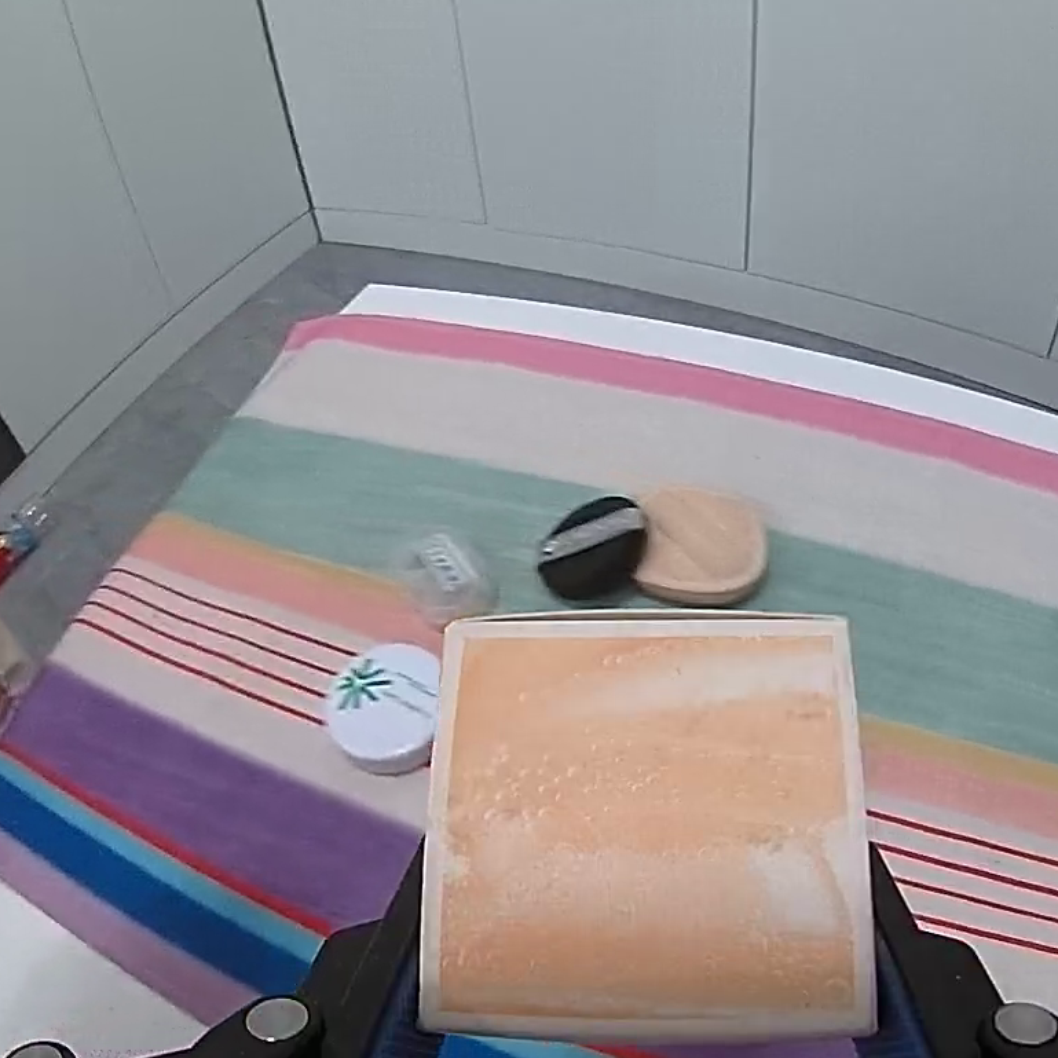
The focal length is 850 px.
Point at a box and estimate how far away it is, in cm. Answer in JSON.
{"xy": [648, 789], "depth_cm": 9.3}
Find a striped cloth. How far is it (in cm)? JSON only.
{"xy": [174, 801], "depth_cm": 33.0}
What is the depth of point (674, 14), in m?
0.894
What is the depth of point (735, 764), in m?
0.094
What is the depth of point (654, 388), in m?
0.467
